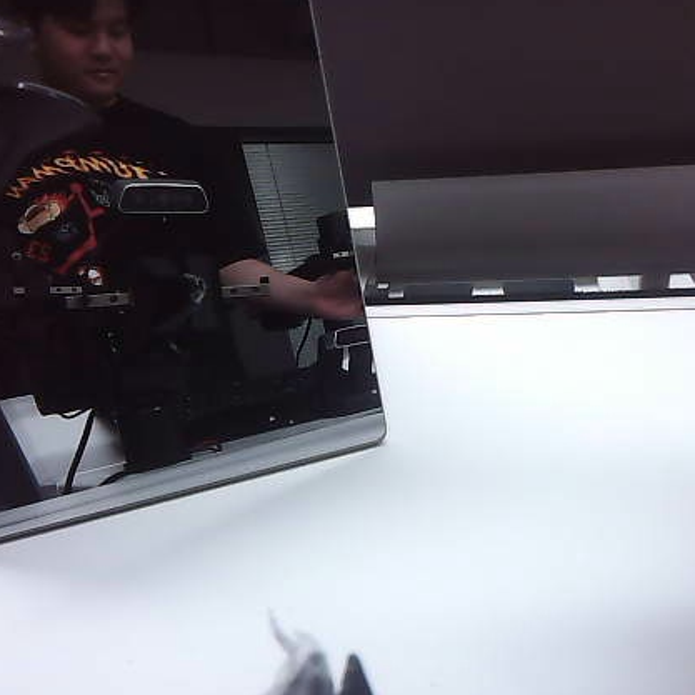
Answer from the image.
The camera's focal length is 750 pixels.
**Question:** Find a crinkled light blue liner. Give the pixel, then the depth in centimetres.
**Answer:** I can't answer that: there isn't a crinkled light blue liner in the photo.

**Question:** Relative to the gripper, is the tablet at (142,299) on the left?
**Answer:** yes

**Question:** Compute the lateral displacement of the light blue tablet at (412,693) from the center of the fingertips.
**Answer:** There isn't a light blue tablet in this view.

